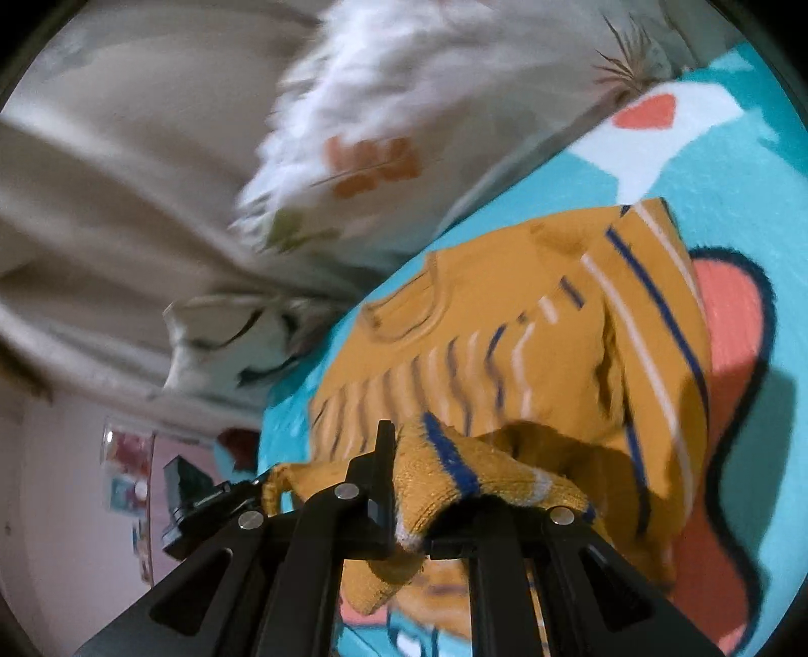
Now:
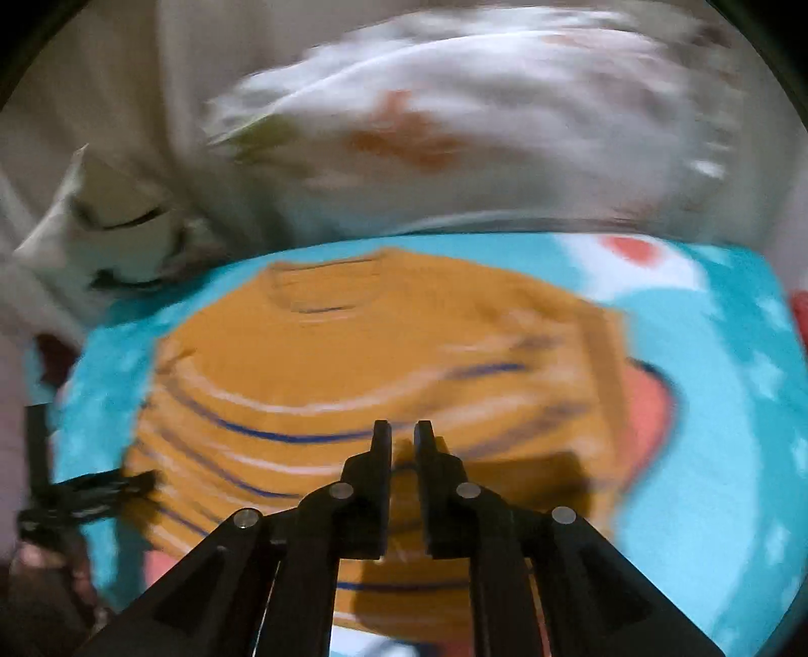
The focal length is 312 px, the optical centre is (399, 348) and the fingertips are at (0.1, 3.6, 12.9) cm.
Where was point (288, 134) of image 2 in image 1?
[296, 217]
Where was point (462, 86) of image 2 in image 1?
[366, 97]
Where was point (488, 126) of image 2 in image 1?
[412, 110]
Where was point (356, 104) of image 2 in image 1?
[317, 166]
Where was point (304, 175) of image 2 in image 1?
[334, 235]
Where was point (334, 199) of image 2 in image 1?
[371, 238]
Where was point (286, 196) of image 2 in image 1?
[339, 254]
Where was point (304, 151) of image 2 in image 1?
[318, 221]
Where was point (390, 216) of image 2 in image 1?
[423, 223]
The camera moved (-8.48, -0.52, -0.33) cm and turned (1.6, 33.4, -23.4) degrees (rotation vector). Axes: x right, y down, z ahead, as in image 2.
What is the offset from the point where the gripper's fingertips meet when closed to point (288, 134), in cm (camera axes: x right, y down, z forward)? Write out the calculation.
In image 1: (296, 217)
Lens distortion: too large to triangulate
Depth ≈ 19.3 cm
Right of the camera ≈ -8.8 cm
Down from the camera ≈ -17.0 cm
Offset = (right, down, depth) - fingertips = (-8.8, -17.0, 19.3) - (0.1, 3.6, 12.9) = (-8.9, -20.6, 6.4) cm
Would the fingertips close on that exact spot? no
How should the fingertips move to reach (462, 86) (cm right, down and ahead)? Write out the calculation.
In image 1: (366, 97)
Lens distortion: large, but it mostly cancels out here
Corrected for the turn = (366, 97) rotated by (-1.6, -33.4, 23.4) degrees = (285, 45)
Parallax in x = 285 - 462 = -177 px
Pixels from centre = 285 - 399 = -114 px
Depth = (focal length * move right - pixels from centre * move ahead) / parallax = (312 * (-8.48) - (-114) * (-0.33)) / (-177) = (-2645.76 - 37.62) / (-177) = -2683.38 / (-177) = 15.2 cm
Right of the camera ≈ 4.3 cm
Down from the camera ≈ -17.7 cm
Offset = (right, down, depth) - fingertips = (4.3, -17.7, 15.2) - (0.1, 3.6, 12.9) = (4.2, -21.3, 2.3) cm
Would the fingertips close on that exact spot? no
